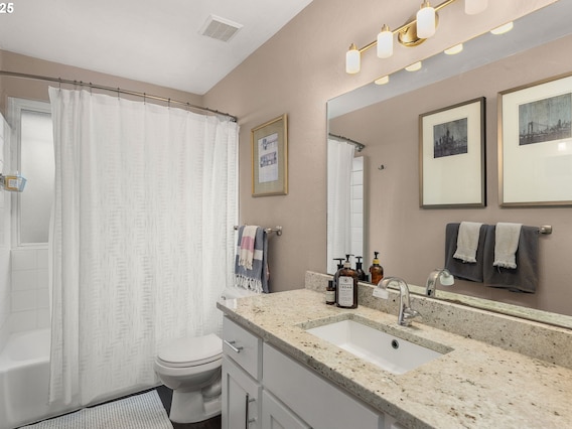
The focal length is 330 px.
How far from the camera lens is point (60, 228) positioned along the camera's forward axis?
2.03m

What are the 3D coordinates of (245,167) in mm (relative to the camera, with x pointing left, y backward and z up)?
(325, -2633, 374)

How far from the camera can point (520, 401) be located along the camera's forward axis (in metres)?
0.73

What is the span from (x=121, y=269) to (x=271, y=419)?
4.95ft

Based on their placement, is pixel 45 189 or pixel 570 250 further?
pixel 45 189

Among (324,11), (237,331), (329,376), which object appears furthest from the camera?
(324,11)

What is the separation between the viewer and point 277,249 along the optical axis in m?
2.22

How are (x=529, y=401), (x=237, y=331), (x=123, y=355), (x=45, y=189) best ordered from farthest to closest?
1. (x=45, y=189)
2. (x=123, y=355)
3. (x=237, y=331)
4. (x=529, y=401)

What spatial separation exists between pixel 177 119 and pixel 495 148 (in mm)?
2047

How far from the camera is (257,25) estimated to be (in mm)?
2125

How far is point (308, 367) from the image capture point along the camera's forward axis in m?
1.02

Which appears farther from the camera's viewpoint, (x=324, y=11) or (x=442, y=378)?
(x=324, y=11)

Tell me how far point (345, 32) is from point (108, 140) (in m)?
1.61

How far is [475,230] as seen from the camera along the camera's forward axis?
1160 mm

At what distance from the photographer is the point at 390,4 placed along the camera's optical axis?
1453mm

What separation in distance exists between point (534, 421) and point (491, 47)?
1.11 meters

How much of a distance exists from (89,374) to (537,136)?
2651mm

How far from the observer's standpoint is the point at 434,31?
3.98 feet

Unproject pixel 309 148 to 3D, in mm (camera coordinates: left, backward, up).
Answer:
(-139, -1930, 387)

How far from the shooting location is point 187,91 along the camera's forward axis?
321 centimetres

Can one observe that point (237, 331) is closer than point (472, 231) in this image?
No

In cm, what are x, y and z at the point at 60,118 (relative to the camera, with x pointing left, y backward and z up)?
(139, -205, 59)

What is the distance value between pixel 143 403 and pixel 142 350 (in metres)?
0.33
